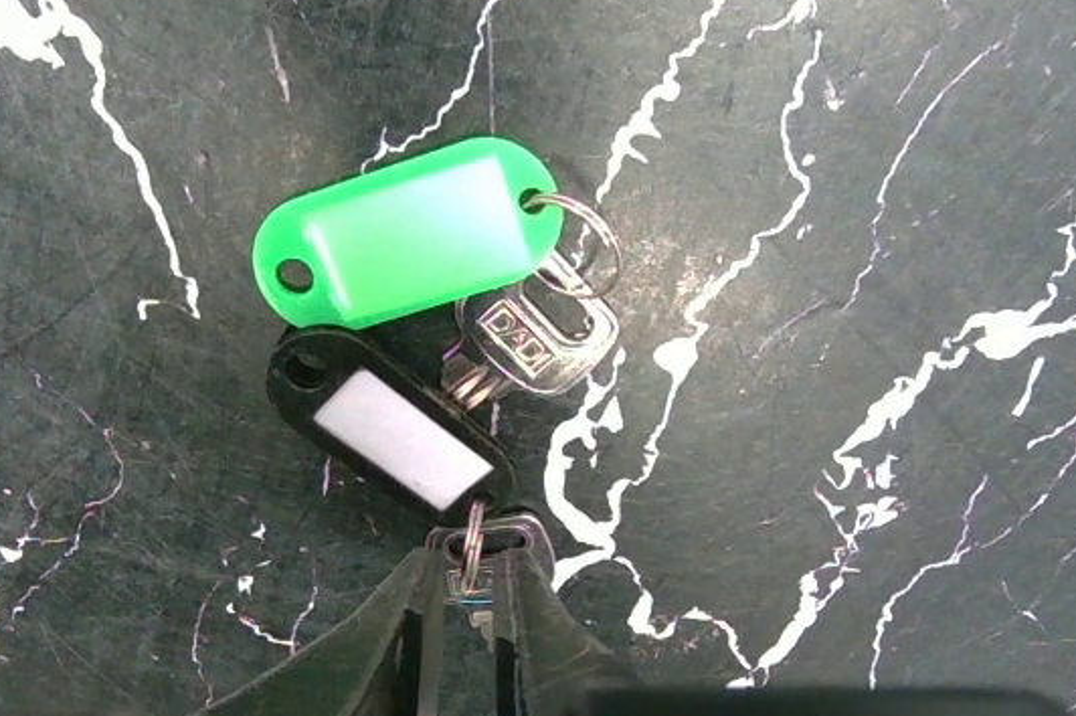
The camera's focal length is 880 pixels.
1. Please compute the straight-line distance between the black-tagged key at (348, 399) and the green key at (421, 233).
3.1 cm
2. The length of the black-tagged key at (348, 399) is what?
4.7 cm
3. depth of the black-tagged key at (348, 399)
14.6 cm
